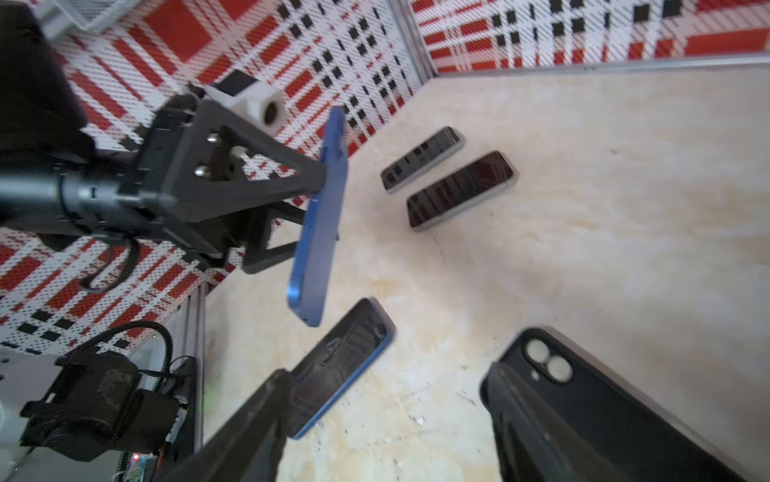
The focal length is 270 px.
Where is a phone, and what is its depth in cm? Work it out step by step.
Position in the image: (474, 183)
Endpoints: (409, 219), (508, 164)
Span in the image = √((508 − 409)² + (219 − 164)²) = 113 px
Actual span ≈ 14.5 cm
Depth = focal length × actual span ÷ span in the image = 270 × 14.5 ÷ 113 = 34.6 cm
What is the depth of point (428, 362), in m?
0.26
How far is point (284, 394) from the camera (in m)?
0.09
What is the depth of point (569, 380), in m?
0.20
